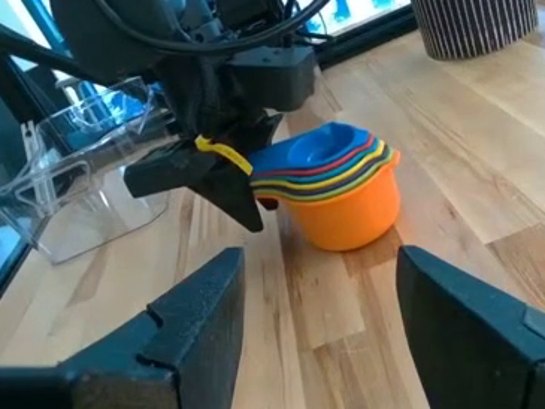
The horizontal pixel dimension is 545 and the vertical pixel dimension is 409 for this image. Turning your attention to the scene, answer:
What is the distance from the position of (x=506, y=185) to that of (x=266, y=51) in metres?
0.196

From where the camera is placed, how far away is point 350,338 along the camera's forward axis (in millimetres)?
293

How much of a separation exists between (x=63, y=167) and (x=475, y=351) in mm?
466

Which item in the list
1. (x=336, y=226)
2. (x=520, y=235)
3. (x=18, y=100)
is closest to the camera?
(x=520, y=235)

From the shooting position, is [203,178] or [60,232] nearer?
[203,178]

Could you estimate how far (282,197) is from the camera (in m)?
0.341

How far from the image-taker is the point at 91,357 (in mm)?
61

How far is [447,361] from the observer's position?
82 mm

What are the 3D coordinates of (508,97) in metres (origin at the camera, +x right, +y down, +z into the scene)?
(0.218, -0.098, 0.437)

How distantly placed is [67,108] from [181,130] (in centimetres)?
42.4

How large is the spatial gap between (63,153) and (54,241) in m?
0.207

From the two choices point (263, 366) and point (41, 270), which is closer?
point (263, 366)

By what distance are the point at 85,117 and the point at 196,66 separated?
1.429 feet

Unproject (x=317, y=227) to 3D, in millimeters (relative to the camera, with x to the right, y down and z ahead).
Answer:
(32, 16, 348)

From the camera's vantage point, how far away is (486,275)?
0.941ft

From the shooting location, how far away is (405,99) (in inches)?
20.64

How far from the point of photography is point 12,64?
690mm

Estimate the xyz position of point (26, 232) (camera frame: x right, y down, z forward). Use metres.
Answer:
(-0.266, 0.030, 0.528)

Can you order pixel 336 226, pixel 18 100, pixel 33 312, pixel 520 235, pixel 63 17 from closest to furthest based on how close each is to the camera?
pixel 63 17
pixel 520 235
pixel 336 226
pixel 33 312
pixel 18 100

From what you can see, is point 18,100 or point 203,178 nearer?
point 203,178

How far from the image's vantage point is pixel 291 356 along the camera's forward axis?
29.9 cm

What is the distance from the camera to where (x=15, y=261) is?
59.0cm

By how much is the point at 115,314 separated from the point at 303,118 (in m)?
0.319
